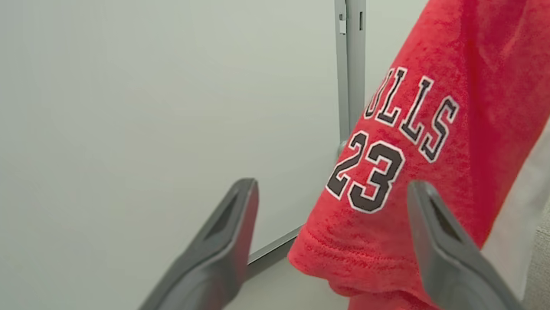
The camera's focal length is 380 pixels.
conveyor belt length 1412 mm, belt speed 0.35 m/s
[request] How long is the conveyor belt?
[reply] 1412 mm
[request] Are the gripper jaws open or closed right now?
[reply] open
[request] How much distance separates the camera from the point at (x=61, y=256)? I need it in cm.
[reply] 55.3
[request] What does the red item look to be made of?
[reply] It looks like a soft, slightly fuzzy fabric.
[request] Judging by depth only, is the hanging garment at (x=466, y=60) nearer to the viewer than the point at (x=208, y=262)? Answer yes or no.
[reply] no
[request] Camera distance of the point at (x=276, y=301)? I need it in cm.
[reply] 73.4
[request] The point at (x=147, y=266) — depth? I need it in cm.
[reply] 63.8
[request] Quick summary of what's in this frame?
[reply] A red fabric item printed with Bulls lettering and the number 23 hangs in front of pale grey panels, with two grey gripper fingers in the foreground.
